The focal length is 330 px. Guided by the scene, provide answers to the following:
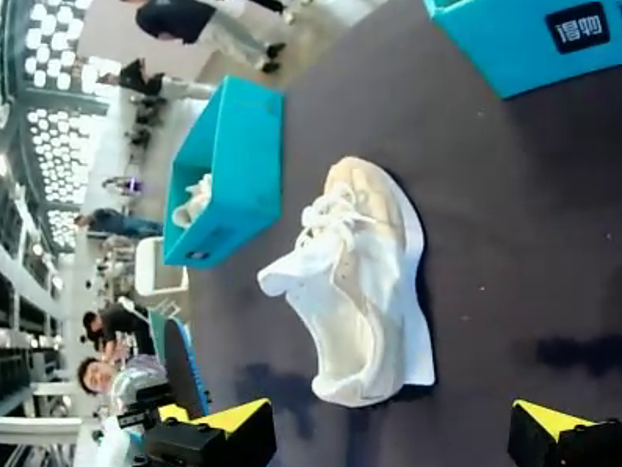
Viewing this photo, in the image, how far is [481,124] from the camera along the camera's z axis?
30.9 centimetres

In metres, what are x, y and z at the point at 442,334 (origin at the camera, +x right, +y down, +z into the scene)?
(0.134, 0.103, 0.308)

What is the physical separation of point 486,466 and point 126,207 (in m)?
7.363

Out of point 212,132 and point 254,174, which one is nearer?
point 254,174

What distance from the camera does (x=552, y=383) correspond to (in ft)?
0.676

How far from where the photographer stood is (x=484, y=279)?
11.06 inches

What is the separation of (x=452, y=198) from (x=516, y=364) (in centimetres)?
18.4

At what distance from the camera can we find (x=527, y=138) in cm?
26.6

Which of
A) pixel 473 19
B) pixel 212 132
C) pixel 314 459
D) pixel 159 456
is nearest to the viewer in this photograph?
pixel 159 456

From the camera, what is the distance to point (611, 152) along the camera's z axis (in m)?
0.195

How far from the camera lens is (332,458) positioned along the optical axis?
0.408 meters

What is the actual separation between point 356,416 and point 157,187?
19.170ft

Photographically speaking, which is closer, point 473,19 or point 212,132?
point 473,19

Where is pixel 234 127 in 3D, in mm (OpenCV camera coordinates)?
(-149, -197, 585)

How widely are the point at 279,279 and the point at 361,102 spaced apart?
319 mm

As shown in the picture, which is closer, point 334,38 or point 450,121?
point 450,121

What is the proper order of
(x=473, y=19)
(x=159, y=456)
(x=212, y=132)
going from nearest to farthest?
(x=159, y=456)
(x=473, y=19)
(x=212, y=132)

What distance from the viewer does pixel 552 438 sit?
56 millimetres

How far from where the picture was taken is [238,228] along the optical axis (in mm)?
625

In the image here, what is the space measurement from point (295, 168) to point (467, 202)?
0.344m

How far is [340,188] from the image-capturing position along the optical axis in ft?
1.158

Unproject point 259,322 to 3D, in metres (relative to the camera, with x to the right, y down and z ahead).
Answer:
(-0.103, 0.164, 0.611)

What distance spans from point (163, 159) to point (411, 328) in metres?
5.979
